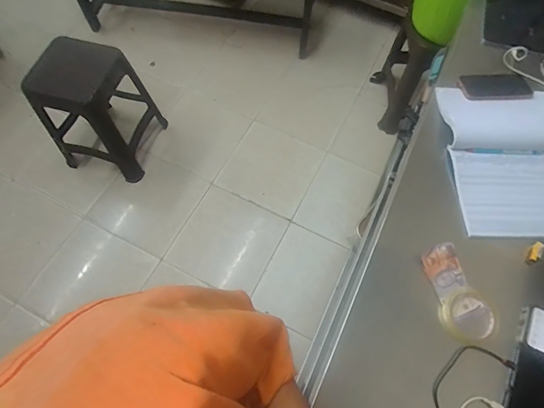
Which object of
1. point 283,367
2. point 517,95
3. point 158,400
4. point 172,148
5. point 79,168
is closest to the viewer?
point 158,400

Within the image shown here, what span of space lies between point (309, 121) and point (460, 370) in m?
1.369

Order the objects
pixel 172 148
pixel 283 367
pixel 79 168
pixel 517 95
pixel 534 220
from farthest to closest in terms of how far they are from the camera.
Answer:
pixel 172 148 > pixel 79 168 > pixel 517 95 > pixel 534 220 > pixel 283 367

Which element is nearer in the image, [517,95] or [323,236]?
[517,95]

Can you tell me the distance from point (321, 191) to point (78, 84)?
3.239 feet

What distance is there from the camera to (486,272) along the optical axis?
673 millimetres

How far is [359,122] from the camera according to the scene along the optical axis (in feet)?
5.699

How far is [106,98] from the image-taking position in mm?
1255

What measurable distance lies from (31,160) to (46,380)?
4.762ft

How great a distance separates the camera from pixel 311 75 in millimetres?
1868

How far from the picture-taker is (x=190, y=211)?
151.6cm

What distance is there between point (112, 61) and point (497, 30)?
117.5 cm

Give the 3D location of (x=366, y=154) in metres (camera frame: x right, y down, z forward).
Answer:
(0.441, -0.229, 1.664)

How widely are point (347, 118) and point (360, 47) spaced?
51.0 centimetres

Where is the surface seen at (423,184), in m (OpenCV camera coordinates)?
(0.320, -0.041, 0.753)

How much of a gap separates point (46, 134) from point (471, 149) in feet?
4.695

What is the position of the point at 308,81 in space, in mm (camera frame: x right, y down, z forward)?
(190, -640, 1864)

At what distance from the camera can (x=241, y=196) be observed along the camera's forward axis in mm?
1527

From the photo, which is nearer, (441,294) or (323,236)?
(441,294)

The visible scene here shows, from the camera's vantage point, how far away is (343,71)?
6.105 feet

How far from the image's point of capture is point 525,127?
791 mm

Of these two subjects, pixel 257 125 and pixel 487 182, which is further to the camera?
pixel 257 125

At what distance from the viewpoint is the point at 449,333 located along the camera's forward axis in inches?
24.66
